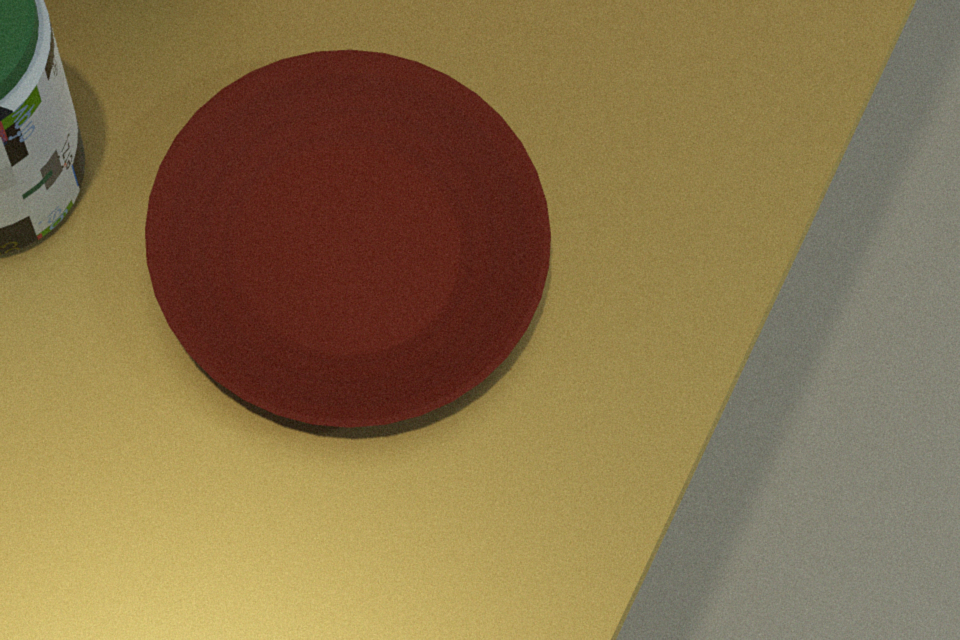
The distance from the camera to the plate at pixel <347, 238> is 81.0 centimetres.
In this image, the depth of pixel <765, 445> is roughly 177.0 centimetres.
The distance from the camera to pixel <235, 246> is 80.5 centimetres.
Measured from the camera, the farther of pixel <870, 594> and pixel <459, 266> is pixel <870, 594>.
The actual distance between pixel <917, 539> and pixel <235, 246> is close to 109.5 centimetres.
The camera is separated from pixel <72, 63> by 83.0 centimetres.
